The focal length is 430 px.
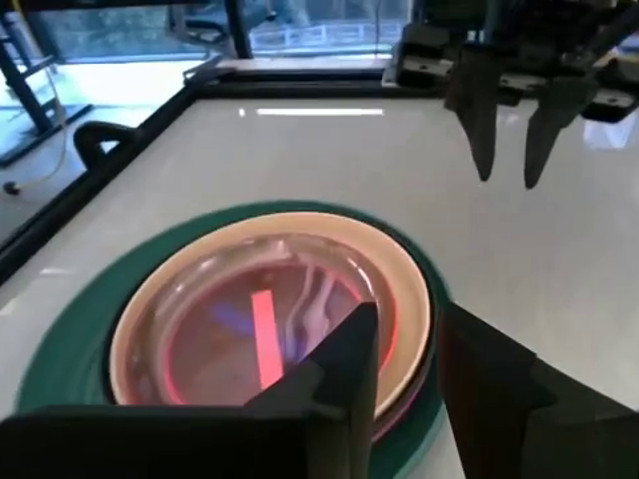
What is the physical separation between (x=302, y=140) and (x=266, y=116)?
93 mm

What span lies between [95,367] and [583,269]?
0.343 metres

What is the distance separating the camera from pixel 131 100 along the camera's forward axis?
2.916 metres

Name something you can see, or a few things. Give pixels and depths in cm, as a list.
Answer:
- translucent pink plate [261, 331]: 27.1 cm

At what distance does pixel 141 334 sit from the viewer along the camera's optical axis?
0.874ft

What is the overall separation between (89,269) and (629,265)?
44.6 cm

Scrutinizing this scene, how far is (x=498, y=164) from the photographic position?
43.5 cm

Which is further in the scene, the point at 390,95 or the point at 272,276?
the point at 390,95

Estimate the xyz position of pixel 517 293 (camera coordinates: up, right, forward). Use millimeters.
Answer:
(-40, 146, 305)

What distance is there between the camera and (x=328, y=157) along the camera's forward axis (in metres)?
0.487

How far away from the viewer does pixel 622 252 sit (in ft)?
1.052

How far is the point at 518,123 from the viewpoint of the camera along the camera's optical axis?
49.5 cm

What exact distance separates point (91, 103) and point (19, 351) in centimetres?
307.5

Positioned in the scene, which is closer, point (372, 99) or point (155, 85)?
point (372, 99)

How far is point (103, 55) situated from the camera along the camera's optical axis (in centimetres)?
329.3

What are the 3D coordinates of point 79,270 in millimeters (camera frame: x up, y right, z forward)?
(-27, -206, 394)

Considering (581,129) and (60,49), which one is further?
(60,49)

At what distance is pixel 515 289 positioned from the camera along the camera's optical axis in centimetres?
30.9
